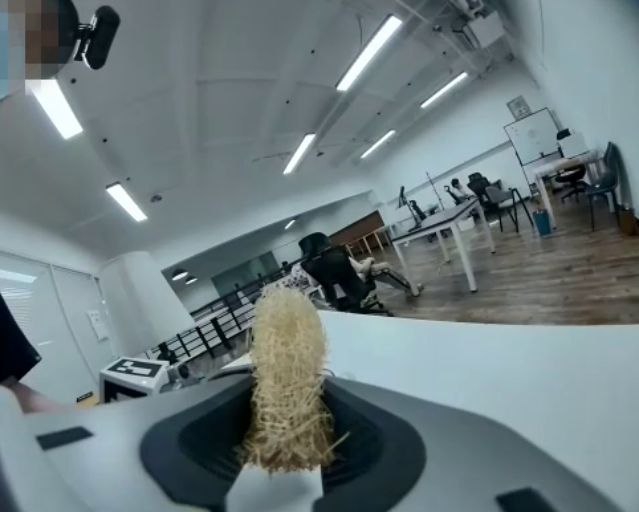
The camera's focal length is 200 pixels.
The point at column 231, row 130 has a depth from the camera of 326 cm.
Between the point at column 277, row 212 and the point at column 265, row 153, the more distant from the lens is the point at column 277, row 212.
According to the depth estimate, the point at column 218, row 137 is 321 cm from the camera.
